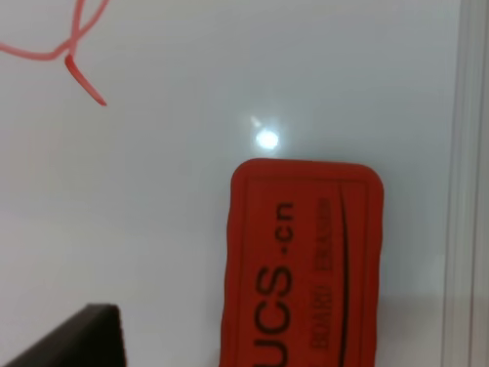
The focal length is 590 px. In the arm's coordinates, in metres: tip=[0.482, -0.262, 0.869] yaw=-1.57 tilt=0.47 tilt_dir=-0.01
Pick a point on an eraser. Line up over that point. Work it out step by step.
Eraser: pixel (304, 275)
Spot straight below the gripper: (310, 277)
Error right in the picture ≈ -0.002 m
Error up in the picture ≈ 0.001 m
Picture right, in the arm's axes = (cos(yaw), sin(yaw)) = (cos(-1.57), sin(-1.57)) = (0.001, -1.000)
Picture up, in the arm's axes = (-sin(yaw), cos(yaw)) = (1.000, 0.001)
Move = error right * picture right + error up * picture up = -0.002 * (0.001, -1.000) + 0.001 * (1.000, 0.001) = (0.001, 0.002) m
Goal = tip + move = (0.482, -0.262) + (0.001, 0.002) = (0.483, -0.260) m
Distance to move = sqrt(0.001^2 + 0.002^2) = 0.002 m
Lined up to begin with (within 0.02 m)? 0.002 < 0.02, so yes
